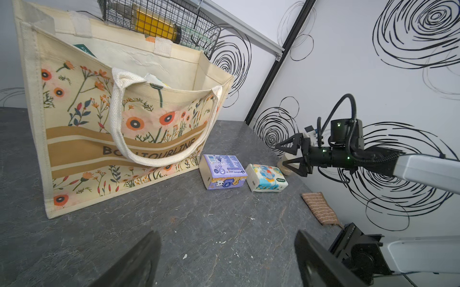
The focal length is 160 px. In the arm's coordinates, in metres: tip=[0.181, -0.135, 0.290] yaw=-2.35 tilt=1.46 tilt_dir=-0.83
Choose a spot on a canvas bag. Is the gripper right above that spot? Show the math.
Canvas bag: pixel (75, 149)
Spot straight below the gripper: below the image
Error right in the image ≈ -0.208 m
Error up in the image ≈ 0.169 m
Image right, in the arm's axes = (cos(yaw), sin(yaw)) = (cos(-2.35), sin(-2.35)) = (-0.703, -0.711)
Image up, in the arm's axes = (-sin(yaw), cos(yaw)) = (0.711, -0.703)
Move = error right * image right + error up * image up = -0.208 * (-0.703, -0.711) + 0.169 * (0.711, -0.703) = (0.266, 0.029) m
New position = tip + move = (0.181, -0.135) + (0.266, 0.029) = (0.447, -0.106) m
Distance to move = sqrt(0.266^2 + 0.029^2) = 0.268 m
Lined up (within 0.02 m)? 0.268 >= 0.02, so no
